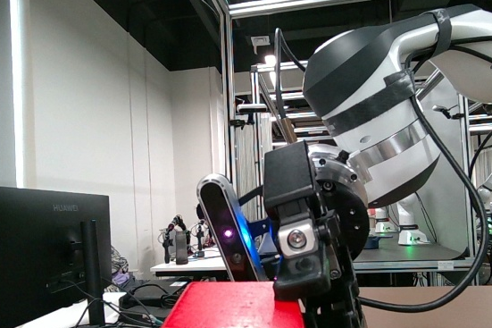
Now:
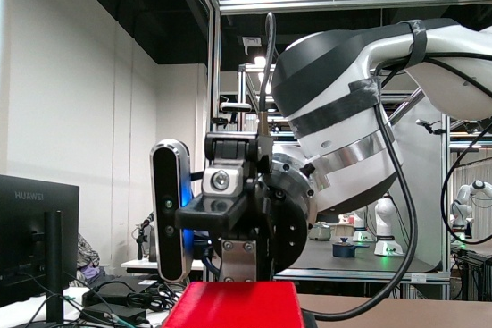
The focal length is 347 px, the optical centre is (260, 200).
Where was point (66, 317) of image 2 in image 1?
[107, 320]
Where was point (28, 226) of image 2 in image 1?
[66, 236]
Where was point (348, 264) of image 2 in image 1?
[373, 256]
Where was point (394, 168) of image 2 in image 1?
moved
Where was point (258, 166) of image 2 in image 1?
moved
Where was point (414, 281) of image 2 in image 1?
[441, 268]
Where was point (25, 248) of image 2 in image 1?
[65, 257]
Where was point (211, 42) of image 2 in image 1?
[223, 46]
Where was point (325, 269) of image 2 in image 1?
hidden
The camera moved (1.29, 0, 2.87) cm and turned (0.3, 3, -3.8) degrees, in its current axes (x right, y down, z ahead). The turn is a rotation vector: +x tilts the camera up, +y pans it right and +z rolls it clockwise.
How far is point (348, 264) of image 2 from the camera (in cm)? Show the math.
In image 1: (373, 256)
Lens distortion: small
Corrected for the turn = (373, 256) rotated by (-0.3, -3, 3.8) degrees = (349, 264)
Parallax in x = 349 - 348 = 1 px, too small to triangulate
Depth ≈ 216.6 cm
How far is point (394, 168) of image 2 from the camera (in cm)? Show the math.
In image 1: it moved, so can't triangulate
Depth ≈ 32.4 cm
